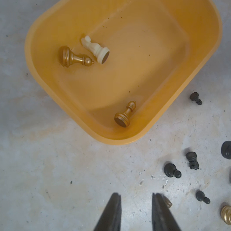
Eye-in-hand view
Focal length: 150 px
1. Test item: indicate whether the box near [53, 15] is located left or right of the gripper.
left
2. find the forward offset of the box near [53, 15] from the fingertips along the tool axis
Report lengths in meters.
0.125
